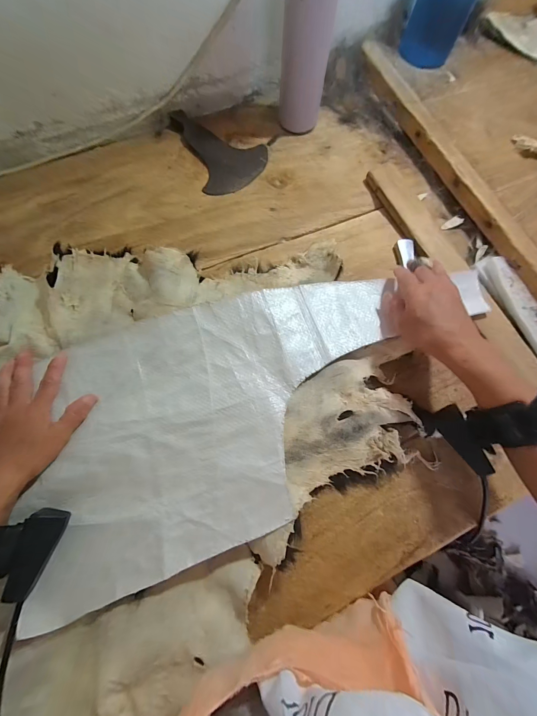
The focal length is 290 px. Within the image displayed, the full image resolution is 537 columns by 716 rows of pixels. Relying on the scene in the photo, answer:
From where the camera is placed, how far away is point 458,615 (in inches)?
8.21

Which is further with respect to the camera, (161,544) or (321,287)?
(321,287)

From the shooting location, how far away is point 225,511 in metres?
0.293

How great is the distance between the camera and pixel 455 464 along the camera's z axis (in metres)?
0.338

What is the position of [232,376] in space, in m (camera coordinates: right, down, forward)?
(-0.043, 0.022, 0.341)

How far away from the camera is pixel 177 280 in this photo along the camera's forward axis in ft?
1.161

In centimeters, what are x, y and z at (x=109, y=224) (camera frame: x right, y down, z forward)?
(-23.1, -19.4, 41.6)

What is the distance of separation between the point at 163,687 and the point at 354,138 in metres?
0.731

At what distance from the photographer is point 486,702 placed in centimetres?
14.3

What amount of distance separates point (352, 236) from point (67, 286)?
391 mm

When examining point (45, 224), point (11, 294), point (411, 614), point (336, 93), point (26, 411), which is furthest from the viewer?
point (336, 93)

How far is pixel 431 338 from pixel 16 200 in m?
0.595

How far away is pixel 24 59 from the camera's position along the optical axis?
36.8 cm

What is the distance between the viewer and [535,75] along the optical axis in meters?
0.476

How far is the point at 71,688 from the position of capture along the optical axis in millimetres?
258

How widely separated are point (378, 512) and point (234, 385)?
0.708 feet

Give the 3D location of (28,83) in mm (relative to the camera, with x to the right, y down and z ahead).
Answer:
(-324, -371, 386)

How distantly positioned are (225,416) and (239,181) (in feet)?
1.173

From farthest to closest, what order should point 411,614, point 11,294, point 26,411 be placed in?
point 11,294 → point 26,411 → point 411,614

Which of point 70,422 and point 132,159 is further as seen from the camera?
point 132,159

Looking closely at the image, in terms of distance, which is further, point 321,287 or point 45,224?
point 45,224

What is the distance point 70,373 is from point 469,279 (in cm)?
52.6

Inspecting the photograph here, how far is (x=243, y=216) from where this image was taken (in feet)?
1.407
